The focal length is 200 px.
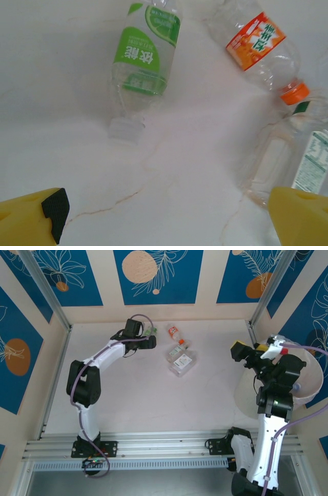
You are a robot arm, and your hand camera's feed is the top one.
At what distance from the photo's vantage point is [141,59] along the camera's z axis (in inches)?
7.20

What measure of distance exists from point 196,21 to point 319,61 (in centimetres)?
20.8

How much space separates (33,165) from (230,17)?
262mm

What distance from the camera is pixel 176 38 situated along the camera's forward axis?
20.3 cm

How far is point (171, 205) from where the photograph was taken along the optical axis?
0.694ft

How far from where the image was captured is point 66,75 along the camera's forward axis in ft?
0.727

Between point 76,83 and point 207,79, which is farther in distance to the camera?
point 207,79

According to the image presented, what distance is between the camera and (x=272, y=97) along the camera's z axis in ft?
0.903

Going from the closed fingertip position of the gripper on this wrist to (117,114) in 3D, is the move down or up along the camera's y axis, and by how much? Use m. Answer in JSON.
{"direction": "up", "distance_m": 0.044}

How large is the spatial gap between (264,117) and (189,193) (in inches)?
5.56

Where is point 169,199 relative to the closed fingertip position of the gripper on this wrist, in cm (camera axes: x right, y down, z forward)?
(0.4, 4.7, 11.9)

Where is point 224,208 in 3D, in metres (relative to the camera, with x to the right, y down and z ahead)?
(0.067, 0.096, 0.223)

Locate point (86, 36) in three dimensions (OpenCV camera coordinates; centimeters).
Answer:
(-9.2, -10.3, 23.8)

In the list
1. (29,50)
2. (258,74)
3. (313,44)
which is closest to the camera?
(29,50)

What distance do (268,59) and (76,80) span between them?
0.717 feet

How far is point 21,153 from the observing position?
0.634ft

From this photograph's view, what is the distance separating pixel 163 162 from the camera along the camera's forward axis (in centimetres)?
22.1

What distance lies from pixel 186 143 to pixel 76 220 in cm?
13.6

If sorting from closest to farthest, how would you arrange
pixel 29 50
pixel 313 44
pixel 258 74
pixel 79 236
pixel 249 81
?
pixel 79 236 < pixel 29 50 < pixel 258 74 < pixel 249 81 < pixel 313 44

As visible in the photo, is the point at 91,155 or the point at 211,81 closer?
the point at 91,155

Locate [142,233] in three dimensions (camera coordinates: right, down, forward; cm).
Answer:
(-2.2, 11.0, 19.9)

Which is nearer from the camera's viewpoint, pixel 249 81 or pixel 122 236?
pixel 122 236

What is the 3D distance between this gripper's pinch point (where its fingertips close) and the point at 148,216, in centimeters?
12.7

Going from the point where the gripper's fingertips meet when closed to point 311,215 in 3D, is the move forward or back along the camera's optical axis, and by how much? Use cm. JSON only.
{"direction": "back", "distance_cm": 2.6}

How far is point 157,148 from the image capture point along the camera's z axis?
8.80 inches

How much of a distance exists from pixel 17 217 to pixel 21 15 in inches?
9.86

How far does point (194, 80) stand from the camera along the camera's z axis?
10.03 inches
